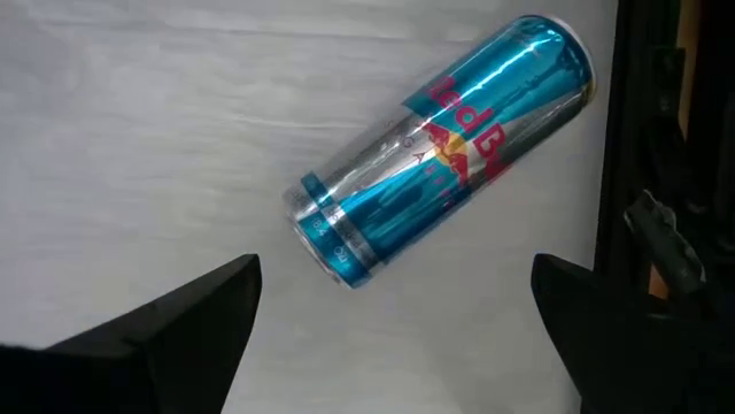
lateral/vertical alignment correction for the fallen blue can 0.7 inches right; 1.1 inches up
